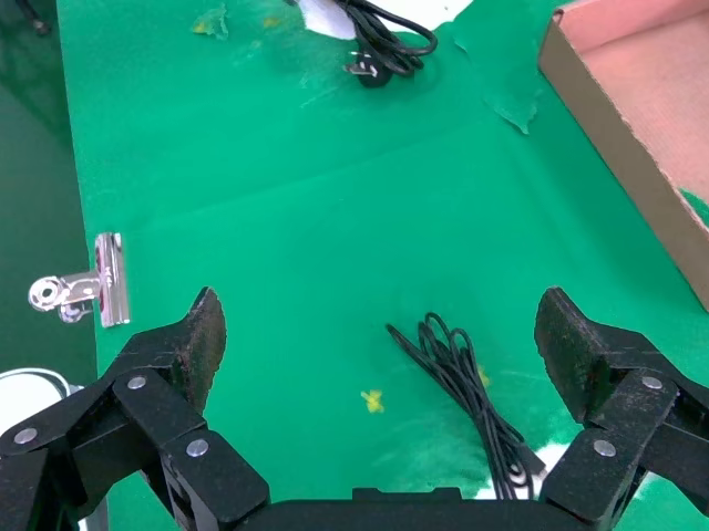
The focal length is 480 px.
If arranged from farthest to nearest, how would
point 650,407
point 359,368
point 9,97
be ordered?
point 9,97, point 359,368, point 650,407

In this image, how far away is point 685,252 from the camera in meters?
0.318

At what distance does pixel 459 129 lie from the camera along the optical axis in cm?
38.3

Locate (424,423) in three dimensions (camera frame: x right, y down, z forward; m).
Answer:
(0.044, 0.098, 0.300)

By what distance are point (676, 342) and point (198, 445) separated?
325mm

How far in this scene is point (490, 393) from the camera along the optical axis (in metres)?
0.304

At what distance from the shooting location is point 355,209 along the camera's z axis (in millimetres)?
362

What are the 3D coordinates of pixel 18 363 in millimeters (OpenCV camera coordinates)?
(-818, 238, 1149)

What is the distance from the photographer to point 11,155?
138.4 centimetres

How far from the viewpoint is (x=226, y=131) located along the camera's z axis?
39.9cm

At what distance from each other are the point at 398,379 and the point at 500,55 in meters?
0.286

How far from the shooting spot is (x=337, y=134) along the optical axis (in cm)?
39.0

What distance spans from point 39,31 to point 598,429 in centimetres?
200.6

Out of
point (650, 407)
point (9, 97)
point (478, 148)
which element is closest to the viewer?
point (650, 407)

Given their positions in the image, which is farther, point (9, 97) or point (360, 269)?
point (9, 97)

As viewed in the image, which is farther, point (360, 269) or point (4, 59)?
point (4, 59)

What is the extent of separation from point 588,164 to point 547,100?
0.066 metres

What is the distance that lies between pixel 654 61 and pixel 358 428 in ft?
1.229

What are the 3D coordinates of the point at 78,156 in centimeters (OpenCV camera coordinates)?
(-23.2, -9.2, 40.0)

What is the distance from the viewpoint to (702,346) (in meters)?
0.306

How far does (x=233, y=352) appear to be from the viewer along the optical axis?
0.326 metres

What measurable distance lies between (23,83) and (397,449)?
173.8cm
